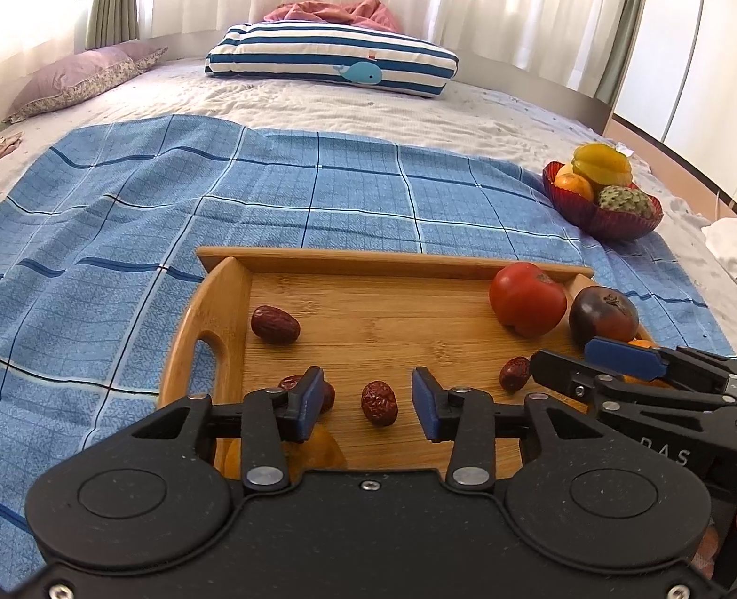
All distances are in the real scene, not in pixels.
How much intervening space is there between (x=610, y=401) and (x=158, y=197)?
15.92 inches

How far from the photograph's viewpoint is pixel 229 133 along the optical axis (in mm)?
402

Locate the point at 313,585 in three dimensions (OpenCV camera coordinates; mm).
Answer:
(-8, 40, 36)

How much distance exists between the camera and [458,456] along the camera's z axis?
0.221 feet

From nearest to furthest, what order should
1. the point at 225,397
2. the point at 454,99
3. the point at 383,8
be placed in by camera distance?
the point at 225,397 < the point at 454,99 < the point at 383,8

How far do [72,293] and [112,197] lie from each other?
0.136 m

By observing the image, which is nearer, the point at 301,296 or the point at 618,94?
the point at 301,296

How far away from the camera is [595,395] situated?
118mm

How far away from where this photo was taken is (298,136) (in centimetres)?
43.3

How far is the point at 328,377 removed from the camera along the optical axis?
0.669 feet

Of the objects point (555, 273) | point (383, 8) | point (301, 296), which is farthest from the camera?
point (383, 8)

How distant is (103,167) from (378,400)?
0.437 metres

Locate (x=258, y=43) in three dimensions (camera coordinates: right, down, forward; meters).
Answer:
(-0.300, -0.688, 0.729)

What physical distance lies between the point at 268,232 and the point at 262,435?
0.246m

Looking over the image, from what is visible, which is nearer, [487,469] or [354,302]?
[487,469]

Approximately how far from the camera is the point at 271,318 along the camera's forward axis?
202 mm

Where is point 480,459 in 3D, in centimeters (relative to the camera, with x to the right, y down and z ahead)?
(2.3, 3.4, 6.6)

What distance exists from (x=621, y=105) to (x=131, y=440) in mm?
1781

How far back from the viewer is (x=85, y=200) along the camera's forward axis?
0.908 ft

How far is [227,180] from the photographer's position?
1.124ft

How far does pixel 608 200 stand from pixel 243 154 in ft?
1.659

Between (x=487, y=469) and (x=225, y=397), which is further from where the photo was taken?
(x=225, y=397)

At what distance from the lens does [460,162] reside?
0.468m
